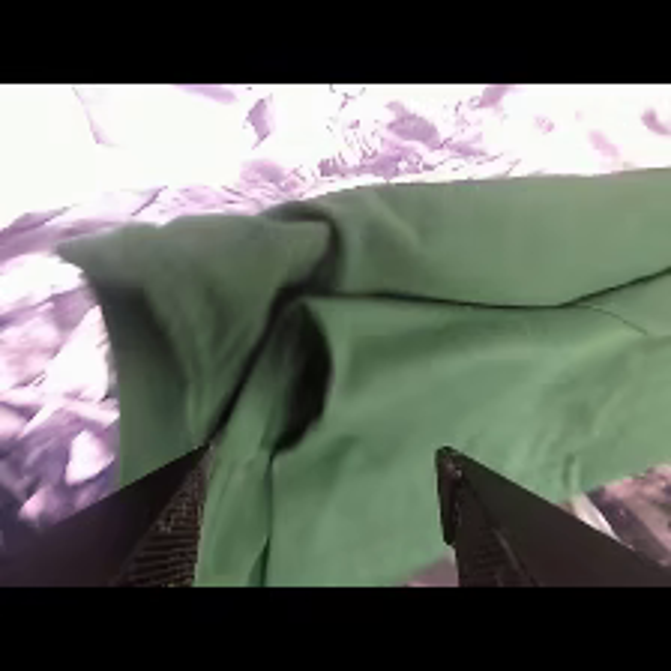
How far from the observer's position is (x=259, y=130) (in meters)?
0.255

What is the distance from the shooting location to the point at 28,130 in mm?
220

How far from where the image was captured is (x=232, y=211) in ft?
0.858

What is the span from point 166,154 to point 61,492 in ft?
0.432

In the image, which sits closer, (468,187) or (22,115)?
(22,115)

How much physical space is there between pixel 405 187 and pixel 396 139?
1.9 centimetres

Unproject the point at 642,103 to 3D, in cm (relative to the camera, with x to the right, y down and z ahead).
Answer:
(15.5, -11.6, 34.0)

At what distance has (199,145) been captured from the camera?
0.247 meters

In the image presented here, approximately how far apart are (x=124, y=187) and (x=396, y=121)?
109mm

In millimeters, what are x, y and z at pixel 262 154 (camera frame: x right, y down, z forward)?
(-19, -70, 259)

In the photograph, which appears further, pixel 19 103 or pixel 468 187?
pixel 468 187

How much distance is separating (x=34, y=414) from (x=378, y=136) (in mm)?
165

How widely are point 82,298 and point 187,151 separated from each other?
6.2 centimetres

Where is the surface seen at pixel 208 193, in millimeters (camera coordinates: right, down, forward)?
(-38, -55, 255)

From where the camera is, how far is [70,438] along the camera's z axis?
0.265 metres

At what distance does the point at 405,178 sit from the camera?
0.958 ft

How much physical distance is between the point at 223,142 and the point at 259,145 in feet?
0.045

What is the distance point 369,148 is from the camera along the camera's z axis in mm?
279

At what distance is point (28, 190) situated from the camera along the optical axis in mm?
226

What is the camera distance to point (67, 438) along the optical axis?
0.264 meters
